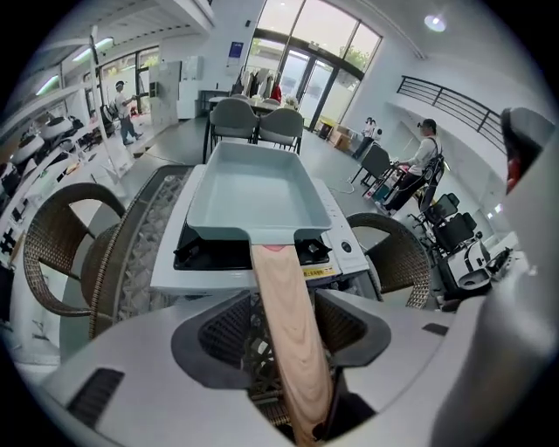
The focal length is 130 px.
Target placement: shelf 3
> Which one is more in the foreground, the stove @ (345, 252) or the surface at (330, 200)? Tell me briefly.
The closer one is the stove @ (345, 252).
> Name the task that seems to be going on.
Handling a pan on a stove
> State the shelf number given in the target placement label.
The target placement is shelf 3.
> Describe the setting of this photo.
It is a bright, white-walled indoor space with tall windows, wicker chairs and various equipment.
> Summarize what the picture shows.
A wide-angle view shows a light-colored square pan with a long wood-look handle over a portable stove, with a gripper in front and chairs and people in the room behind.
